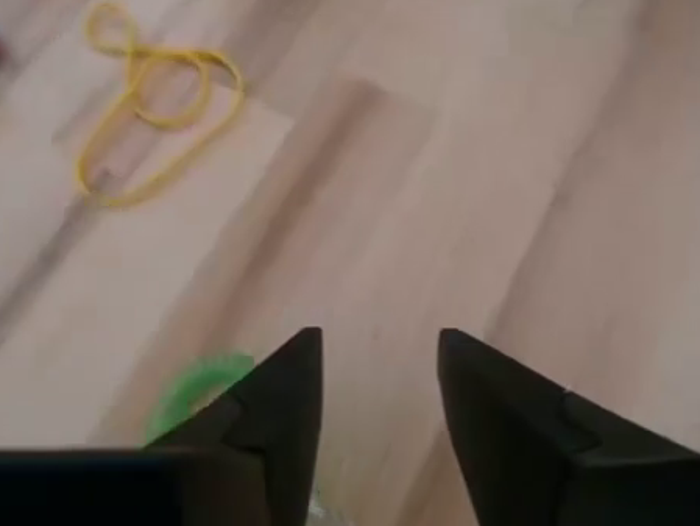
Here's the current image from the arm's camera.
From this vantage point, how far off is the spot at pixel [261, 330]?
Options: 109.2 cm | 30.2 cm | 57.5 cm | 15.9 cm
15.9 cm
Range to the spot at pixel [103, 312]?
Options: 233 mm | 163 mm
163 mm
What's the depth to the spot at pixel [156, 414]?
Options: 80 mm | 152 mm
152 mm
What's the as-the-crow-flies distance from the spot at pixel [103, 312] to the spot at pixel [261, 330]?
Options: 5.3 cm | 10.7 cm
5.3 cm
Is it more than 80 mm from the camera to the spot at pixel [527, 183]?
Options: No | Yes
Yes
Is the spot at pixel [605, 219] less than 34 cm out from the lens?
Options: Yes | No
Yes
